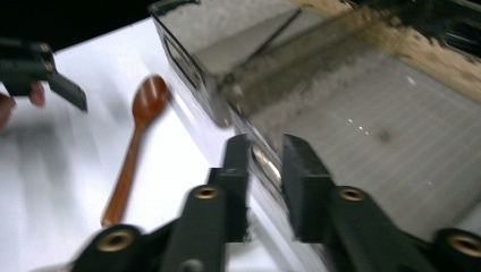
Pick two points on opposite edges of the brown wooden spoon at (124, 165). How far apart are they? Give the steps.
Real size ≈ 17.5 cm
Endpoints: (102, 225), (159, 76)
Apparent size = √((159 − 102)² + (225 − 76)²) = 160 px
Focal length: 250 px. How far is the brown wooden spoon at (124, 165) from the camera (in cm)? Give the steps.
Distance = focal length × real size / apparent size = 250 × 17.5 / 160 = 27.3 cm
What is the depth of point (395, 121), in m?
0.253
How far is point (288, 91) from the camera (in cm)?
24.1
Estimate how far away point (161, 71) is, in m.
0.341
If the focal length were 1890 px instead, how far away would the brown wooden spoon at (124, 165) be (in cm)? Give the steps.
Distance = focal length × real size / apparent size = 1890 × 17.5 / 160 = 206.7 cm
